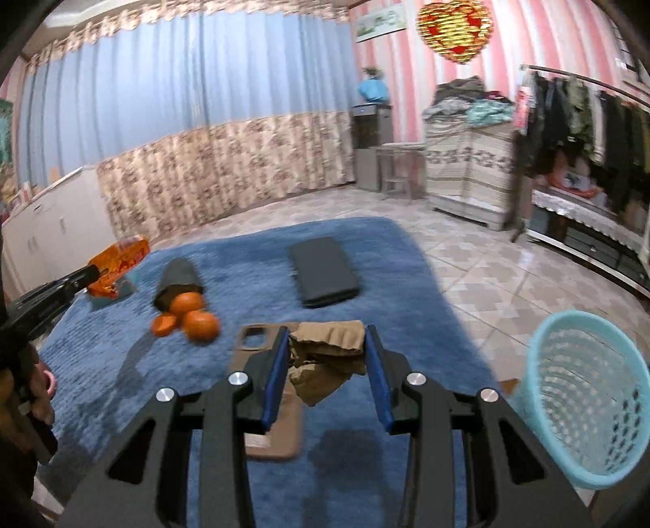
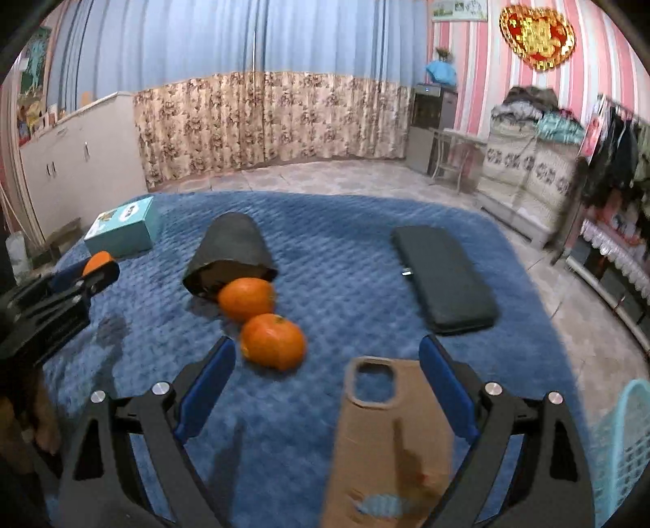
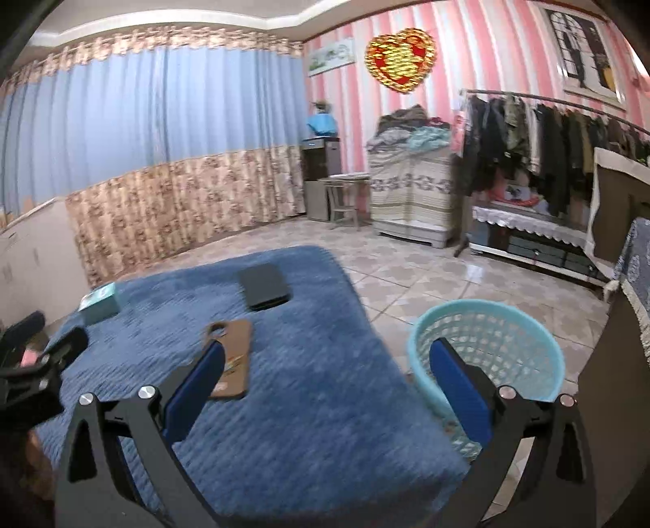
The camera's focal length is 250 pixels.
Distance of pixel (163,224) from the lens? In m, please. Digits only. 2.11
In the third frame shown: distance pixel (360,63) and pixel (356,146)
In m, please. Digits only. 1.08
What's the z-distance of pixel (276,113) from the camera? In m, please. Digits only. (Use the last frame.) 2.63
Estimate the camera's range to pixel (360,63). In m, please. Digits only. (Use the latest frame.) 2.18
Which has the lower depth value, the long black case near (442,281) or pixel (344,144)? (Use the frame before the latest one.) long black case near (442,281)
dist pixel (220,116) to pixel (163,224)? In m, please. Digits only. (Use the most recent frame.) 1.31
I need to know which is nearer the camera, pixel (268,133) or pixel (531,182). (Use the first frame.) pixel (531,182)
